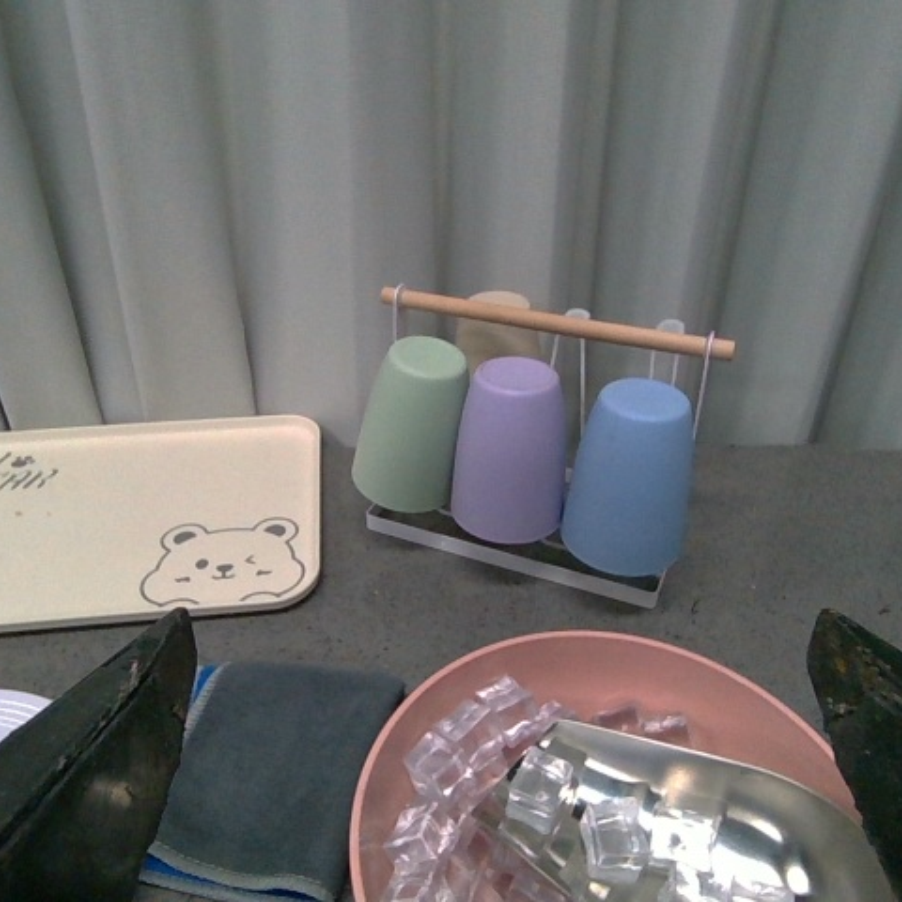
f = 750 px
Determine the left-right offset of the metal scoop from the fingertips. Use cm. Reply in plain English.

12.2 centimetres right, approximately.

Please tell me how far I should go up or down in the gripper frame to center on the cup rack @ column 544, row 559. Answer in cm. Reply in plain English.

Go 26.1 centimetres down.

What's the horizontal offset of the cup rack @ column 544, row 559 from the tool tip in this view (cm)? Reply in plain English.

Around 7.6 centimetres right.

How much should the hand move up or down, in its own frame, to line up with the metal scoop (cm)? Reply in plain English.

Go 18.9 centimetres down.

